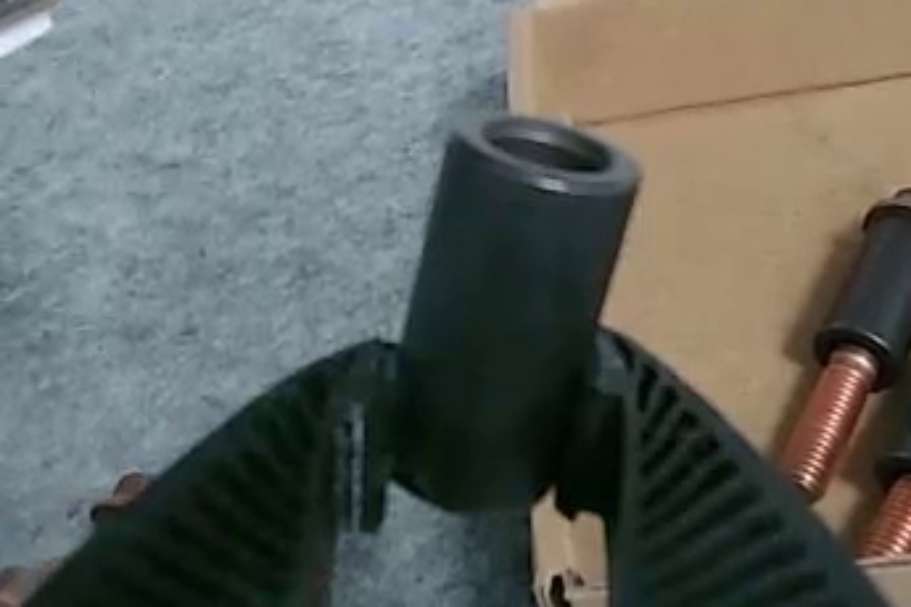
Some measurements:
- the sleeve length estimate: 0.04 m
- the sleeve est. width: 0.02 m
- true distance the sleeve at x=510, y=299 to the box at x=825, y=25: 0.21 m
